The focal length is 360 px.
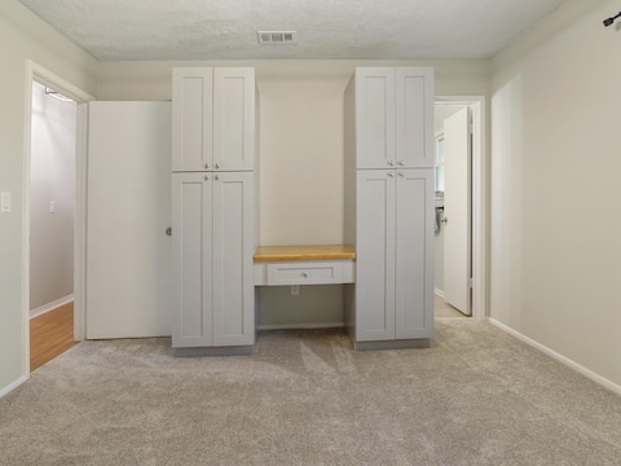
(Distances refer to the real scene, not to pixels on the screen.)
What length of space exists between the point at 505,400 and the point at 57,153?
5.10 m

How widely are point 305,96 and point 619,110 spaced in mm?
2294

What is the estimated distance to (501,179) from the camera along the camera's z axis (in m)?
3.07

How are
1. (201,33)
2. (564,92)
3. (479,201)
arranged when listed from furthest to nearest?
1. (479,201)
2. (201,33)
3. (564,92)

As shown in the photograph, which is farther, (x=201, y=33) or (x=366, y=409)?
(x=201, y=33)

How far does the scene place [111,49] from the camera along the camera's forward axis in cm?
309

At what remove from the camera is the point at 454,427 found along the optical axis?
1704mm

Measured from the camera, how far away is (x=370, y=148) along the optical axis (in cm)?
268

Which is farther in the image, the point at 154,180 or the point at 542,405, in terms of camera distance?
the point at 154,180

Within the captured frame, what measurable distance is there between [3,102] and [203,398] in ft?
6.89

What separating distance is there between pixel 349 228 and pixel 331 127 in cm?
97

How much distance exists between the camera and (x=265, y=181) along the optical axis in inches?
129

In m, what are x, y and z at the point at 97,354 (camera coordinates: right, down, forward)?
(-1.61, 0.92, 2.83)

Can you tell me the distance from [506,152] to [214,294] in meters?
2.68

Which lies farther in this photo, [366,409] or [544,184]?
[544,184]

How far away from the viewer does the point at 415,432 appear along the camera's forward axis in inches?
65.9

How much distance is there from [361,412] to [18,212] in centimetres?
240

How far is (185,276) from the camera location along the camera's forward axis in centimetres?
269

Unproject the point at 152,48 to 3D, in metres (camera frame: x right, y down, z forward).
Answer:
(-1.31, -1.54, 3.06)

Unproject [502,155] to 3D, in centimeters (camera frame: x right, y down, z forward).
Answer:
(170, -68, 303)

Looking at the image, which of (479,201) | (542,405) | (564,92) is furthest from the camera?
(479,201)

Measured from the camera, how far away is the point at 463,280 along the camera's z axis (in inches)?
140

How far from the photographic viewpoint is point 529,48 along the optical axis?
8.73 ft
